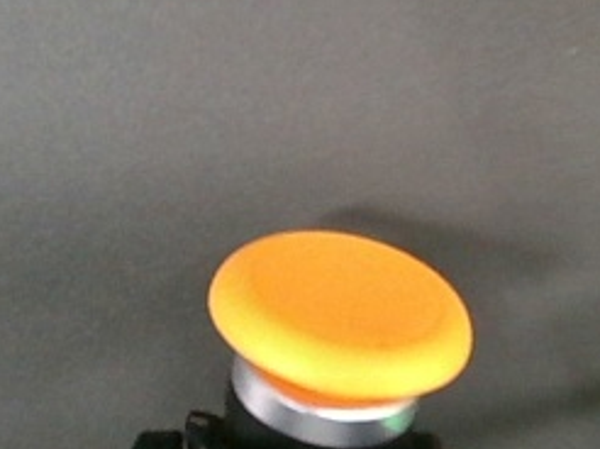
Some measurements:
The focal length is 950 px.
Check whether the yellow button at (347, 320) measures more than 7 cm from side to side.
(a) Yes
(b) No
(b)
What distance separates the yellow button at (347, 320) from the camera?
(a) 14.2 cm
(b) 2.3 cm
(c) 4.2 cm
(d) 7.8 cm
(a)
